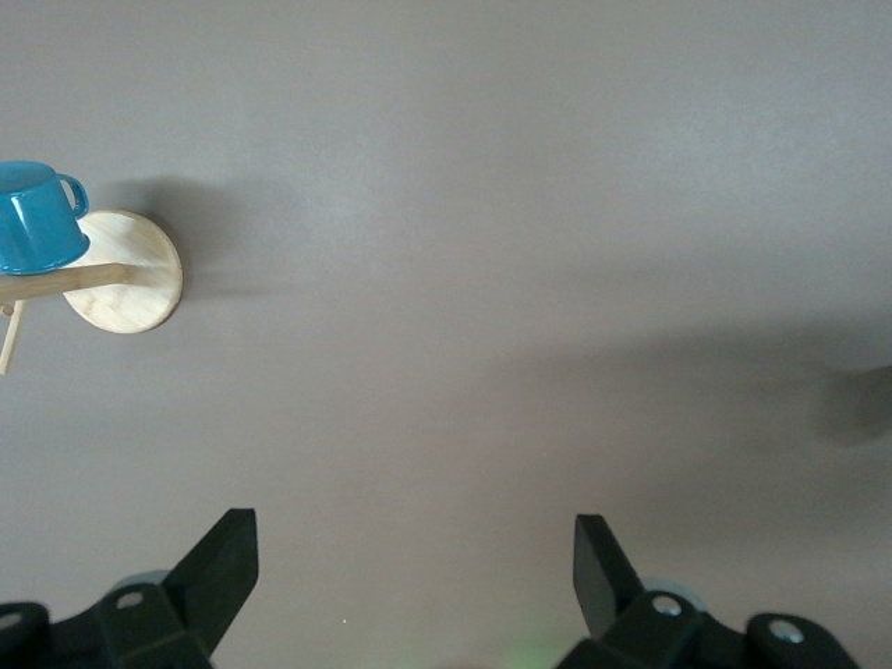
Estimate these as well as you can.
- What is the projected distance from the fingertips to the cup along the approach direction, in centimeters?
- 28.1cm
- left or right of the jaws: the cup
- left
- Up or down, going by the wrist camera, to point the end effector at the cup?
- up
